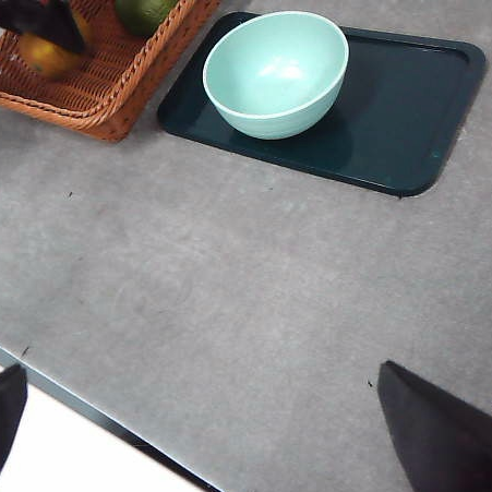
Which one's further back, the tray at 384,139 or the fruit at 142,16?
The fruit.
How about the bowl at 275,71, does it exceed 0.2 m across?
No.
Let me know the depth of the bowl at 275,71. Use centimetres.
46.0 cm.
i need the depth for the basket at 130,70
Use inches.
17.5 in.
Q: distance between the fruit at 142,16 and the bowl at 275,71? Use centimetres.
15.4 cm.
